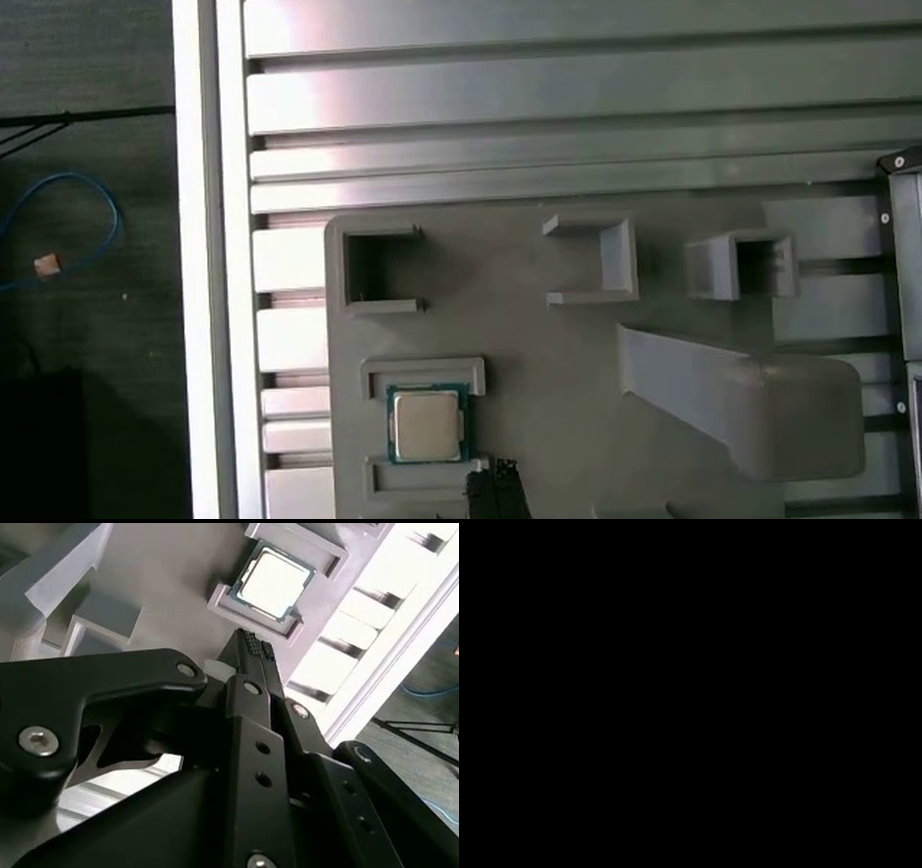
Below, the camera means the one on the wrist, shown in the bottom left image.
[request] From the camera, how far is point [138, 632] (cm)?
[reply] Approx. 27.9 cm.
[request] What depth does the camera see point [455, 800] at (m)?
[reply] Approx. 1.610 m.
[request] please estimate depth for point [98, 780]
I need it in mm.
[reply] Approx. 361 mm.
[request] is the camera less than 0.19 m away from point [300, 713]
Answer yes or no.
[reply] Yes.
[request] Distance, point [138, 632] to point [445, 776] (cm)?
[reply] Approx. 153.2 cm.
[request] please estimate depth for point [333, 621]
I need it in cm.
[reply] Approx. 28.3 cm.
